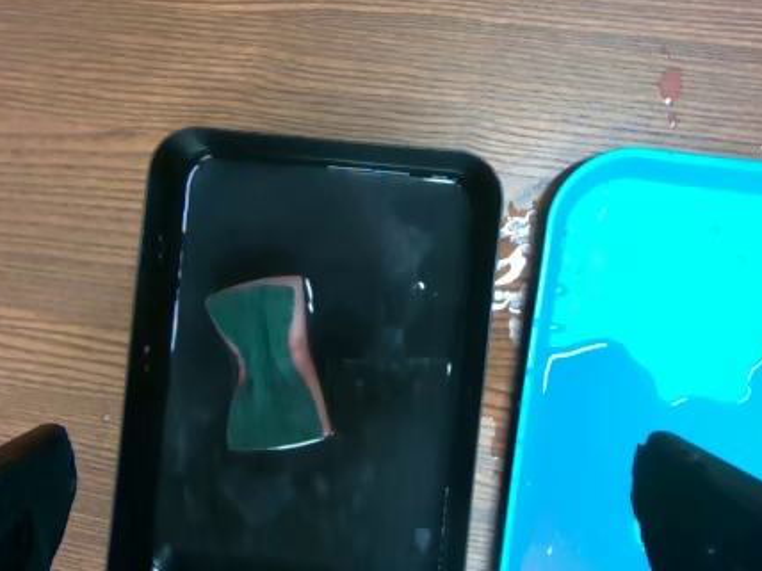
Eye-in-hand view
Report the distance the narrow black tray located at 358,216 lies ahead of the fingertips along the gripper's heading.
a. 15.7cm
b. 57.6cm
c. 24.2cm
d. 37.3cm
c. 24.2cm
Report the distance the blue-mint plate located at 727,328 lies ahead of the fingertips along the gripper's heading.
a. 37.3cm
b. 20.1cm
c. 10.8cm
b. 20.1cm
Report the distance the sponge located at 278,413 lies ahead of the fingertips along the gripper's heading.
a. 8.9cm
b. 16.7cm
b. 16.7cm
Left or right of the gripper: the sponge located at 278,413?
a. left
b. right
a. left
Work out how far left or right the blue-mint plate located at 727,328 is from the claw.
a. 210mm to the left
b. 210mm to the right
b. 210mm to the right
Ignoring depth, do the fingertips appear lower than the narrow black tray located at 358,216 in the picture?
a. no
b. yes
b. yes
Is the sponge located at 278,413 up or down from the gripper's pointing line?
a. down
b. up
a. down
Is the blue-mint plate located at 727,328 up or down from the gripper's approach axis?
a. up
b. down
b. down
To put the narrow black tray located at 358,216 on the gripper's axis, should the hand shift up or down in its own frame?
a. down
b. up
a. down
